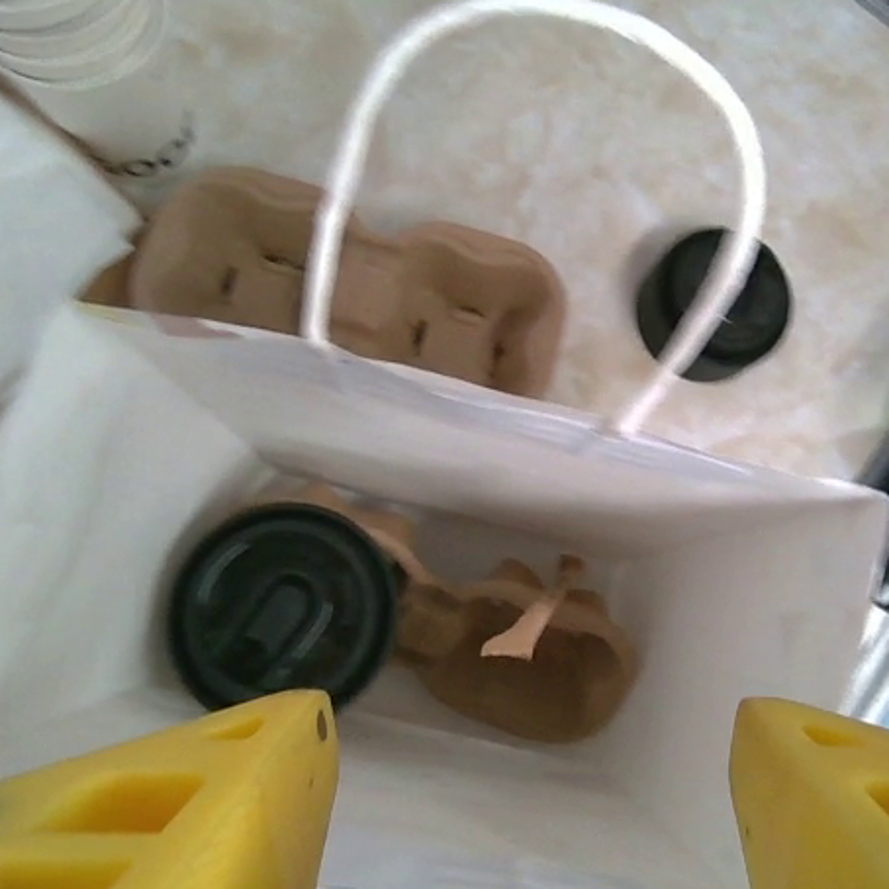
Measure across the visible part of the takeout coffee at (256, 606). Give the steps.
Actual size ≈ 8.6 cm
Endpoints: (169, 606), (398, 606)
Size in the image = 398 − 169 = 229 px
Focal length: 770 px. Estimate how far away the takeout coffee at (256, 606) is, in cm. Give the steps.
Depth = focal length × actual size ÷ size in the image = 770 × 8.6 ÷ 229 = 28.9 cm
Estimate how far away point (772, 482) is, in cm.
21.1
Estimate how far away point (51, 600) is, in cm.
21.5
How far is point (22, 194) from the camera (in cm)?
39.9
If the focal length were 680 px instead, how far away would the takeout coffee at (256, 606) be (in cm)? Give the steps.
Depth = focal length × actual size ÷ size in the image = 680 × 8.6 ÷ 229 = 25.5 cm
